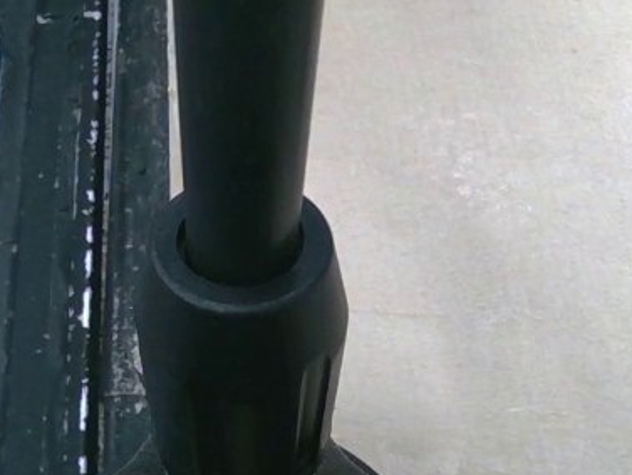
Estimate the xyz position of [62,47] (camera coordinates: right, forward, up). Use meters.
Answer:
(-0.138, 0.386, 0.103)

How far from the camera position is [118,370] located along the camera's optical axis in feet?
1.03

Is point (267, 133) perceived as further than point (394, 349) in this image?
No

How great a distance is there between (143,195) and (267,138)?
0.29 metres

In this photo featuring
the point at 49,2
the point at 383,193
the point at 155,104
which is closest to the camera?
the point at 383,193

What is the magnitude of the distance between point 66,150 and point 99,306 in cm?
8.8

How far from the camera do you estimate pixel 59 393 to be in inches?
12.23

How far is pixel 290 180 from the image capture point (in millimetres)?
68

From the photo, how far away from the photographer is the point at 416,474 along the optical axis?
0.879 ft

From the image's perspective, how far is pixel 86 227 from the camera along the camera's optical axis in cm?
34.1

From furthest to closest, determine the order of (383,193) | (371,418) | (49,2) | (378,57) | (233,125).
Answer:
(49,2) → (378,57) → (383,193) → (371,418) → (233,125)

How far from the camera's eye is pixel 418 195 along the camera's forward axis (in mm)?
308

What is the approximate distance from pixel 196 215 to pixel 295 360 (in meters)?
0.02

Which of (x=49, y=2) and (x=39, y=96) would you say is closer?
(x=39, y=96)

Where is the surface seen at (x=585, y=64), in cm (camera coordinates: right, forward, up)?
(11.1, 31.2, 7.1)

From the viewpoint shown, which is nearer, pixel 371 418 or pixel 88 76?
pixel 371 418

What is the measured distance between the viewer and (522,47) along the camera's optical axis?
322mm

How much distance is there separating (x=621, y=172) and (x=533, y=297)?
2.38 inches

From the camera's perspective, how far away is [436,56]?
331mm

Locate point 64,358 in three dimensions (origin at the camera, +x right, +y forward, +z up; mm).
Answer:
(-113, 317, -54)

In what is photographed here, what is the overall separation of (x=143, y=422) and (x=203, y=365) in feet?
0.80

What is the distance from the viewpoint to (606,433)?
0.848 feet

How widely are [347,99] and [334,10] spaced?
0.168 feet
